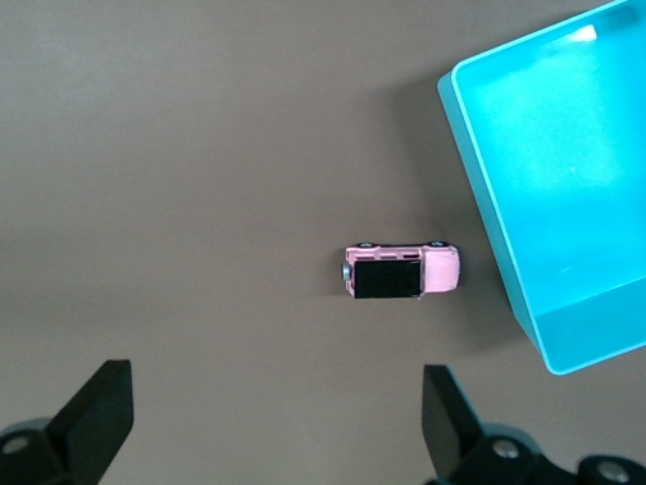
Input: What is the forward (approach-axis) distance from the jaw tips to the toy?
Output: 355 mm
